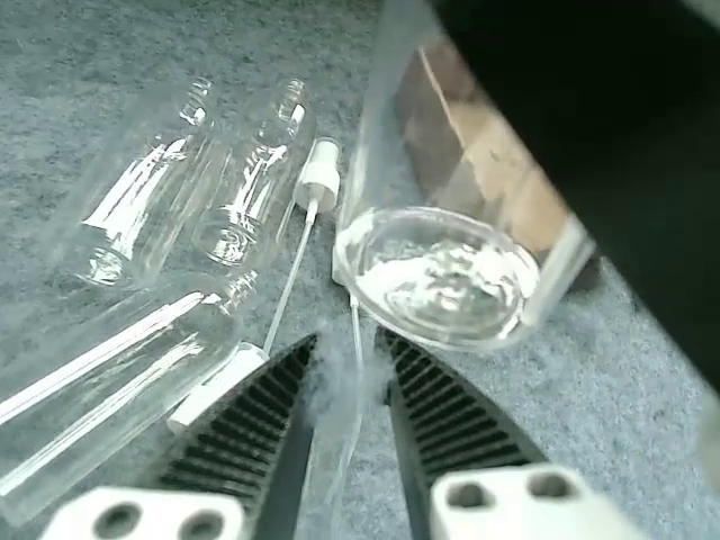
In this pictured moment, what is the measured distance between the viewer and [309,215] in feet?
0.881

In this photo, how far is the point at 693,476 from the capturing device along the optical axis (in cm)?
32.2

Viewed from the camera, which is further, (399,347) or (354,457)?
(354,457)

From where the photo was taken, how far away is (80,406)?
0.184 meters

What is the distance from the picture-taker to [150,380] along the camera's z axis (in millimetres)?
199

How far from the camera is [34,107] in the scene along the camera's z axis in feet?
0.763

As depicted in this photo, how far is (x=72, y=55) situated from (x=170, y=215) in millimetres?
101

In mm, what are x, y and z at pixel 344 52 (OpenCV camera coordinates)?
(-11, -156, 368)

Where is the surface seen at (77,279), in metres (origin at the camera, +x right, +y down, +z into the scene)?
(-0.114, 0.005, 0.205)

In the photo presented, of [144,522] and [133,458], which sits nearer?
[144,522]

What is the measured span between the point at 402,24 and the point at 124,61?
0.243 metres

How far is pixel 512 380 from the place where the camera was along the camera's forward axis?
0.948 feet

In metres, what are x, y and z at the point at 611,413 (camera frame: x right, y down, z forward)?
(0.155, 0.090, 0.315)

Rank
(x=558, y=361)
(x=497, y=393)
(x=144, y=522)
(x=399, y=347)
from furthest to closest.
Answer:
(x=558, y=361), (x=497, y=393), (x=399, y=347), (x=144, y=522)

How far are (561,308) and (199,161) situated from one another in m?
0.246

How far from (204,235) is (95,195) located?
49 millimetres

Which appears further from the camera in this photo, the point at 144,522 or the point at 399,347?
the point at 399,347

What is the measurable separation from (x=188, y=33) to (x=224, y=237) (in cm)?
14.2

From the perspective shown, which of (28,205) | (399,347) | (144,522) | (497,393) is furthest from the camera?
(497,393)

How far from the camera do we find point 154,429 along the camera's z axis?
0.628 feet

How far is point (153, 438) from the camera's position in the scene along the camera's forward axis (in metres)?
0.190

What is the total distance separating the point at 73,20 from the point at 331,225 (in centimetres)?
17.3

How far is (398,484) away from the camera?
0.227 meters
